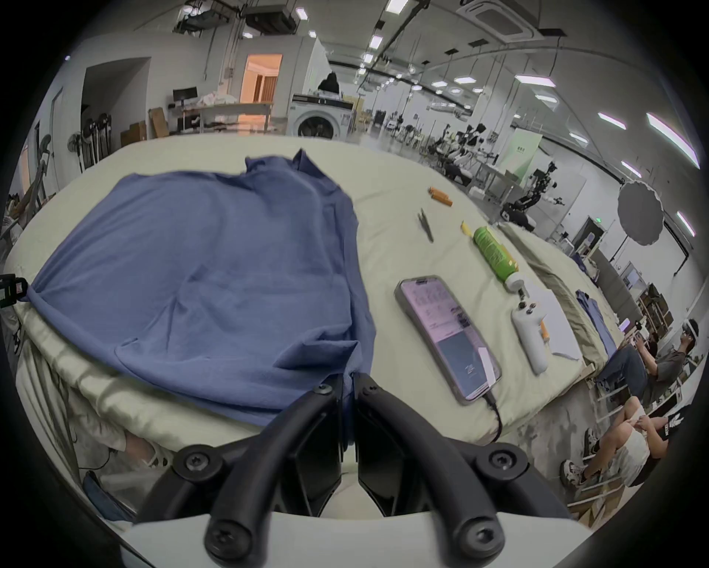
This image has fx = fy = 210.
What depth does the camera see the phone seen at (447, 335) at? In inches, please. The phone seen at (447, 335) appears at a camera distance of 8.8 inches.
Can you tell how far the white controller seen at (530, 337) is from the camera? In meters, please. The camera sees the white controller seen at (530, 337) at a depth of 0.243 meters.
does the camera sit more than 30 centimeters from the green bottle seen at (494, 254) Yes
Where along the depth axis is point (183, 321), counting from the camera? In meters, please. From the viewpoint of this photo, point (183, 321) is 0.166 meters away.
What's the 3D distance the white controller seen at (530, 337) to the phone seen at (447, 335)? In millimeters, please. As the crow flies, the white controller seen at (530, 337) to the phone seen at (447, 335) is 166 millimeters.
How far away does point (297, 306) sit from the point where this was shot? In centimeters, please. The estimated depth of point (297, 306) from the camera is 21.5 centimeters.
